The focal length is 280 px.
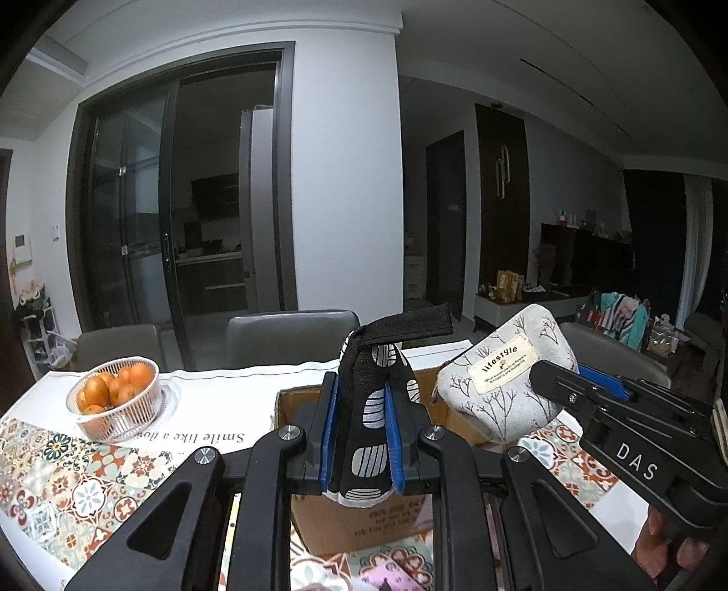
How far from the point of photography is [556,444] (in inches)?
13.44

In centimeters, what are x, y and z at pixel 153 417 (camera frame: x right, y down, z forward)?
(-41.0, 21.4, 41.1)

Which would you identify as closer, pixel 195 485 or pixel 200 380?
pixel 195 485

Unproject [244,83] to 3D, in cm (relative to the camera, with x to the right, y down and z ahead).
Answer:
(-87.6, -169.7, 144.9)

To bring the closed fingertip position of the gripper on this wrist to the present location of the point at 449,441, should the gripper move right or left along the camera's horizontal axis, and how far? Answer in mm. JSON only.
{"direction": "right", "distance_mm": 26}

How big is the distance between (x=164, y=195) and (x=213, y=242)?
2.116m

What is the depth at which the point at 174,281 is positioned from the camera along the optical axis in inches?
52.15

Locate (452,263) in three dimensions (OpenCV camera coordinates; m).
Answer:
(1.036, -0.514, 3.024)

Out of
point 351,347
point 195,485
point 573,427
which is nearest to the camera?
point 195,485

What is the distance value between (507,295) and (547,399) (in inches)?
96.95

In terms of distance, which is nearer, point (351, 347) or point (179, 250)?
point (351, 347)

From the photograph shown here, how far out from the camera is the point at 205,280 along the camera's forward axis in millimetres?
3013

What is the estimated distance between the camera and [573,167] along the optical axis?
2.371 metres

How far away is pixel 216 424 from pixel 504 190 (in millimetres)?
2775

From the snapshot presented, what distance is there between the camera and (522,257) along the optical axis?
2522mm

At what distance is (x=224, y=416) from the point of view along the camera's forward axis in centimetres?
45.8

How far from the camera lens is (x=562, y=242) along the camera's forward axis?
240.8cm

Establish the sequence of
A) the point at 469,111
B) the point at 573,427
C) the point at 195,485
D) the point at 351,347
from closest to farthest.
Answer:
1. the point at 195,485
2. the point at 351,347
3. the point at 573,427
4. the point at 469,111

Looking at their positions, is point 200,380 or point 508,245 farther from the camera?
point 508,245

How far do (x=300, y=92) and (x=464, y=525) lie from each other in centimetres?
161.5

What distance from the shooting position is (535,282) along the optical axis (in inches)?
100.21

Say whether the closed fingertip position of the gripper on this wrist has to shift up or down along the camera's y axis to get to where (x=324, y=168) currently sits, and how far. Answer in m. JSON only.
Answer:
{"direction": "up", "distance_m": 0.738}

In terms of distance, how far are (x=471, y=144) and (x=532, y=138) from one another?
807 mm

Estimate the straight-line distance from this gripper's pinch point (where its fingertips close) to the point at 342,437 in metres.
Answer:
0.034

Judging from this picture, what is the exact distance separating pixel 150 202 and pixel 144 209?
6.3cm

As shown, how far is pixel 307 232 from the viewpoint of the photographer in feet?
4.415

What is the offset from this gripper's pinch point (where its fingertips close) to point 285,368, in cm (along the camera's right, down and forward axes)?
(-17.7, 10.7, 50.7)
